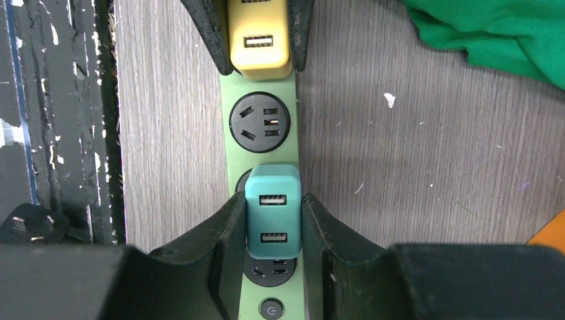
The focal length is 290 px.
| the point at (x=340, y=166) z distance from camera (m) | 0.204 |
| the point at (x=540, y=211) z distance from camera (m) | 0.201 |
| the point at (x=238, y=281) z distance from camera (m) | 0.120 |
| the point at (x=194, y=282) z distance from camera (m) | 0.061 |
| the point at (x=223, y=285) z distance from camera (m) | 0.090 |
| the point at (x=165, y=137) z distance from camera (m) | 0.208 |
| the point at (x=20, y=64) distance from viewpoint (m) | 0.203 |
